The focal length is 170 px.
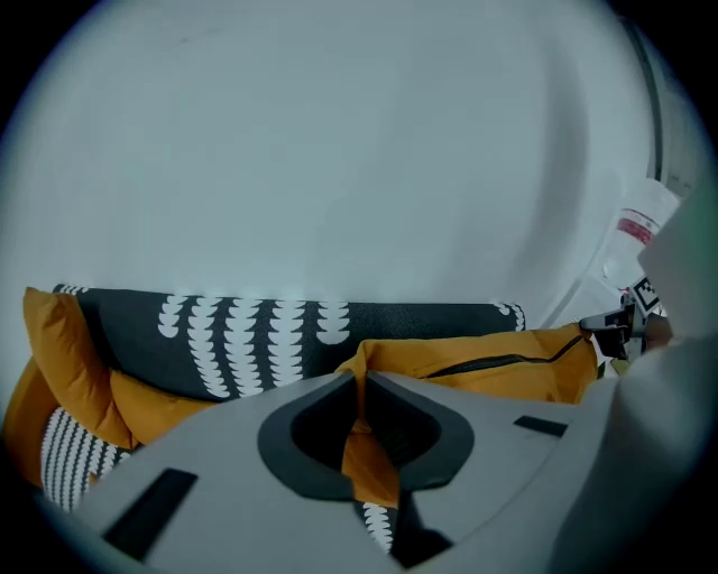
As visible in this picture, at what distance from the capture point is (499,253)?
0.275 m

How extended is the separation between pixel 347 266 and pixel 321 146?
15.6 centimetres

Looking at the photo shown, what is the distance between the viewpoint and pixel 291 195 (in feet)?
0.580

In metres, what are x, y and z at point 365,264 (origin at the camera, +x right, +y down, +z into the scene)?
(0.011, -0.035, 0.246)

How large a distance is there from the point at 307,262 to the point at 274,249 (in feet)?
0.162

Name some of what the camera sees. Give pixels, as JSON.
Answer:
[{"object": "cushion", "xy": [495, 366]}]

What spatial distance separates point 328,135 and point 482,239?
284 millimetres

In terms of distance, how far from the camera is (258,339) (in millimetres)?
220

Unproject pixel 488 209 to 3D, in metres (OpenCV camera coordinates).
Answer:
(0.211, -0.127, 0.218)

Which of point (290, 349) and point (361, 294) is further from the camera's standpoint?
point (361, 294)

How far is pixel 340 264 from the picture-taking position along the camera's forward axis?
24.0cm

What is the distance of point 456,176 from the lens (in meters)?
0.186

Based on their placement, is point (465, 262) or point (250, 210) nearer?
point (250, 210)

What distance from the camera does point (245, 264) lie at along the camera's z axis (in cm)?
21.4

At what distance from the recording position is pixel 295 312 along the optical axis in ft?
0.810

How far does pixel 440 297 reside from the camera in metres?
0.313

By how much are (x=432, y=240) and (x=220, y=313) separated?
34.4 centimetres

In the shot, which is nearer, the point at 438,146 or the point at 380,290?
the point at 438,146
